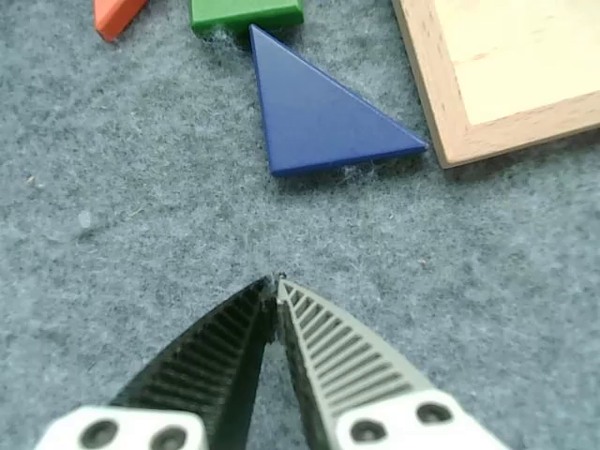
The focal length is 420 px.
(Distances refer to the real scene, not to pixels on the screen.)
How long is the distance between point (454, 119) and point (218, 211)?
77 mm

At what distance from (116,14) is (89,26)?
1.6 centimetres

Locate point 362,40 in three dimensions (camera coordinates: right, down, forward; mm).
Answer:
(20, -59, 136)

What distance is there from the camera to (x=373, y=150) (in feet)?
0.408

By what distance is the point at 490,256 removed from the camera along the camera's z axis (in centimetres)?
12.9

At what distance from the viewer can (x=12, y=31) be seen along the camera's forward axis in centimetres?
14.8

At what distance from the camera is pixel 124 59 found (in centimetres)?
14.3

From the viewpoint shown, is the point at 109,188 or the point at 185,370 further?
the point at 109,188

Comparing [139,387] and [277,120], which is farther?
[277,120]

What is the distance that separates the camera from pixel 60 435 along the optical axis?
0.228 ft

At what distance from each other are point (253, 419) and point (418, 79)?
0.384 feet

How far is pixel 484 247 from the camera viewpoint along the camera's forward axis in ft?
0.424

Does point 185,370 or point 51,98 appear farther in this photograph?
point 51,98

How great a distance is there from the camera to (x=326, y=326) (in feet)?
0.335

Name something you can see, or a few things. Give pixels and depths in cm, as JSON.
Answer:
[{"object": "orange parallelogram", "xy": [115, 14], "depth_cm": 13.6}, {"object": "tray", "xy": [439, 95], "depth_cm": 12.4}, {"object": "dark blue triangle", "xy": [319, 117], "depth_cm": 12.6}, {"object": "green square", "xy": [245, 14], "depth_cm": 13.0}]

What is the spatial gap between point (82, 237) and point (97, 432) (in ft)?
0.279

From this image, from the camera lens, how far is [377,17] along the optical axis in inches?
5.36

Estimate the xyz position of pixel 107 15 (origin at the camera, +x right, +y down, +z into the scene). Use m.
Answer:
(-0.061, -0.067, 0.135)
